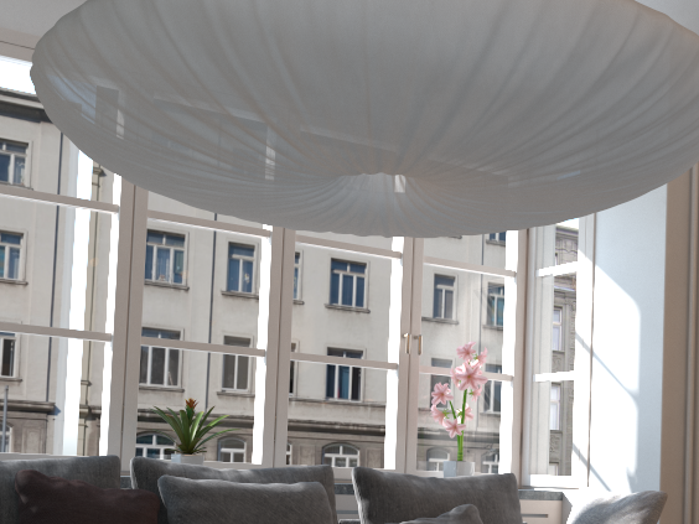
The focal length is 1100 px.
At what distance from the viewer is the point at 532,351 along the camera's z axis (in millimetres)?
5487

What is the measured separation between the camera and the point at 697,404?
15.6 feet

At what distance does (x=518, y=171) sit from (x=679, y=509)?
297cm

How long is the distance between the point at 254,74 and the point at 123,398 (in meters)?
2.82

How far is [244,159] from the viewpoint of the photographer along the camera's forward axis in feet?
7.16

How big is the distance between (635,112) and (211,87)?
755 mm

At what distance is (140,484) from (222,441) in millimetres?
50557

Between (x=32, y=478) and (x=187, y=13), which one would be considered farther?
(x=32, y=478)

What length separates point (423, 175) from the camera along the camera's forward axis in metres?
2.23

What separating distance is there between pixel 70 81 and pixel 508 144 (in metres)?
0.82

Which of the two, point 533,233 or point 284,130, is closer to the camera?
point 284,130

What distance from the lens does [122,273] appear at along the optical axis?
14.9 feet

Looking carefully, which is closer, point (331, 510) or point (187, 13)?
point (187, 13)

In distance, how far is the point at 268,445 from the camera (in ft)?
15.6

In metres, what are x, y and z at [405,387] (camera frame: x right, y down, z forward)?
(0.27, 0.59, 5.15)

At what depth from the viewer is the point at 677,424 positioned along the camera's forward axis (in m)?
4.71

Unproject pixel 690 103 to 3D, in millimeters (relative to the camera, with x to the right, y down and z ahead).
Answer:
(632, -291, 2070)

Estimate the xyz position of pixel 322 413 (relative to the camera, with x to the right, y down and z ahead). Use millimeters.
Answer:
(-1324, 7428, 53660)

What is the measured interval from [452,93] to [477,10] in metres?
0.17

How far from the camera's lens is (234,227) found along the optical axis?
4843 mm

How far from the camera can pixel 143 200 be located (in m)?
4.64

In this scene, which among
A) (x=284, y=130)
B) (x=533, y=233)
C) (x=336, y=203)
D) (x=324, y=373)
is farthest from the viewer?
(x=324, y=373)

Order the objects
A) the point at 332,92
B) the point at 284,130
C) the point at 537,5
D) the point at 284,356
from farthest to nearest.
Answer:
1. the point at 284,356
2. the point at 284,130
3. the point at 332,92
4. the point at 537,5
